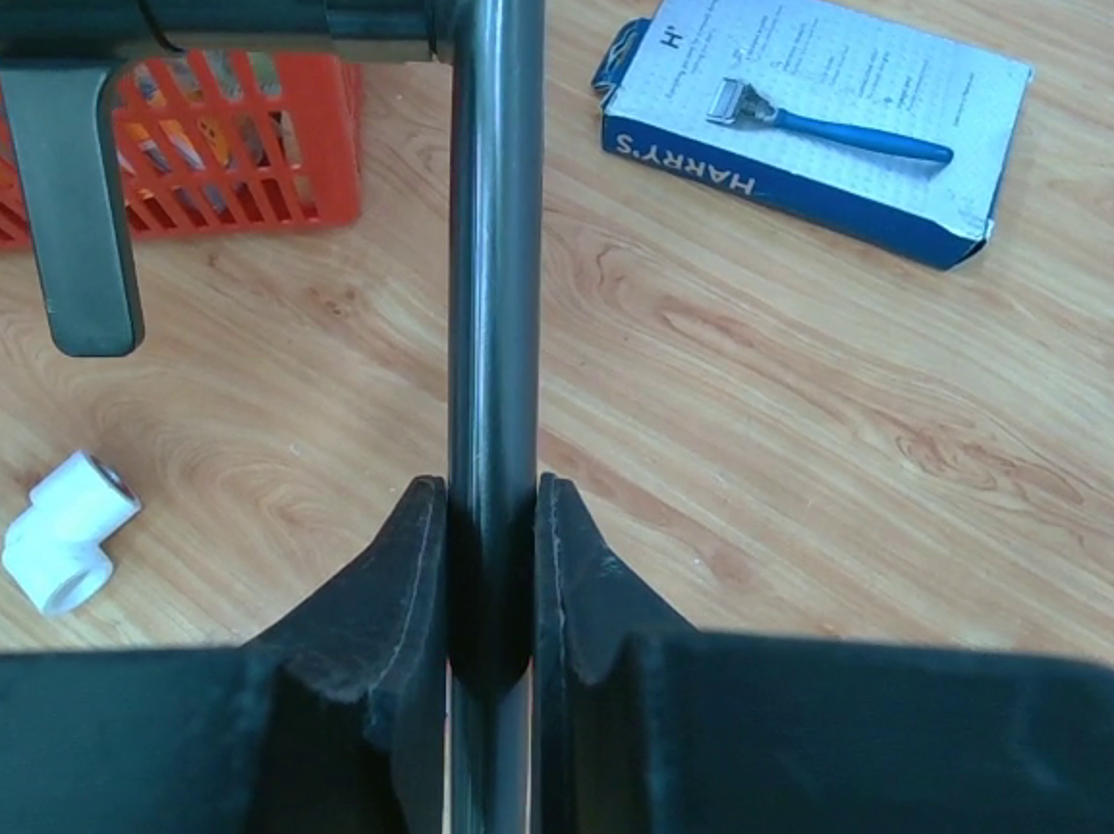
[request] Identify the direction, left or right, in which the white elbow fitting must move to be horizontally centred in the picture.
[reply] right
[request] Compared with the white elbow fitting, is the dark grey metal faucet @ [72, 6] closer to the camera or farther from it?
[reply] closer
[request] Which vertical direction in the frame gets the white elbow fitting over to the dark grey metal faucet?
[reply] up
